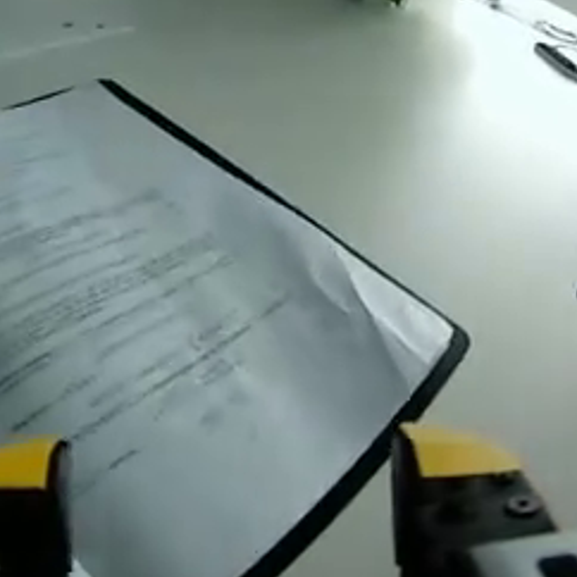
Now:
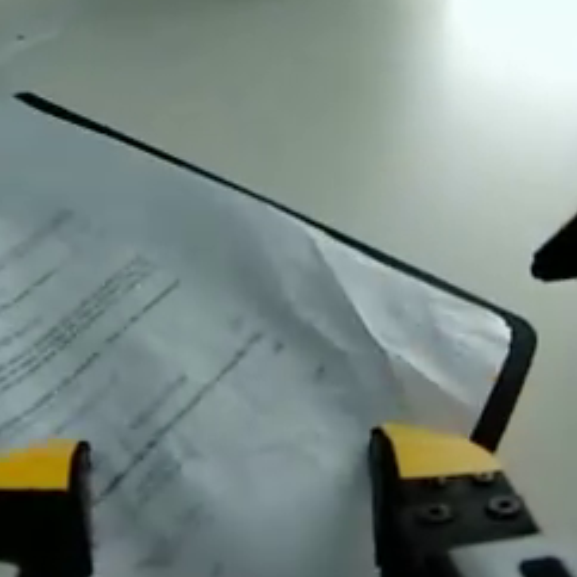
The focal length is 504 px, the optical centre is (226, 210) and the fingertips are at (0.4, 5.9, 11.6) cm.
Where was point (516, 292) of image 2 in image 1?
[465, 313]
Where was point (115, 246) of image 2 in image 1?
[192, 221]
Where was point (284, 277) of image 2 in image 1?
[312, 264]
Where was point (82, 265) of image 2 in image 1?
[166, 227]
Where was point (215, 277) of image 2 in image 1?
[264, 256]
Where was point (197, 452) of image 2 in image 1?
[244, 362]
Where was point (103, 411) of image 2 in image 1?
[179, 323]
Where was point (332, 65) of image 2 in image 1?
[363, 113]
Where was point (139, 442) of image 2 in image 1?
[203, 348]
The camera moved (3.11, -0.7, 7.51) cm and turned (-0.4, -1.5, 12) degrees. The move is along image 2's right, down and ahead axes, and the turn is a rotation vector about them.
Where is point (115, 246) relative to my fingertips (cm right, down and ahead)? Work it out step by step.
Match in image 1: (192, 221)
Lens distortion: small
With the camera's turn undone = (192, 221) rotated by (0.4, 1.5, -12) degrees = (208, 223)
Disparity in x = 208 − 115 = 93 px
Pixels from centre = 208 − 226 = -18 px
Depth = (focal length × move right − pixels from centre × move ahead) / disparity = (504 × 3.11 − (-18) × 7.51) / 93 = (1567.44 − (-135.18)) / 93 = 1702.62 / 93 = 18.3 cm
Right of the camera = (x − centre x) × depth / focal length = (115 − 226) × 18.3 / 504 = -4.0 cm
Down from the camera = (y − centre y) × depth / focal length = (246 − 210) × 18.3 / 504 = 1.3 cm
From the fingertips = (right, down, depth) − fingertips = (-4.0, 1.3, 18.3) − (0.4, 5.9, 11.6) = (-4.4, -4.6, 6.7) cm
Would closing now pinch that exact spot? no
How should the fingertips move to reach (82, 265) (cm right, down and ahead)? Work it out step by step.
Match in image 1: (166, 227)
Lens distortion: small
With the camera's turn undone = (166, 227) rotated by (0.4, 1.5, -12) degrees = (184, 234)
Disparity in x = 184 − 82 = 102 px
Pixels from centre = 184 − 226 = -42 px
Depth = (focal length × move right − pixels from centre × move ahead) / disparity = (504 × 3.11 − (-42) × 7.51) / 102 = (1567.44 − (-315.42)) / 102 = 1882.86 / 102 = 18.5 cm
Right of the camera ≈ -5.4 cm
Down from the camera ≈ 2.1 cm
From the fingertips = (right, down, depth) − fingertips = (-5.4, 2.1, 18.5) − (0.4, 5.9, 11.6) = (-5.8, -3.8, 6.9) cm
Would closing now pinch that exact spot? no
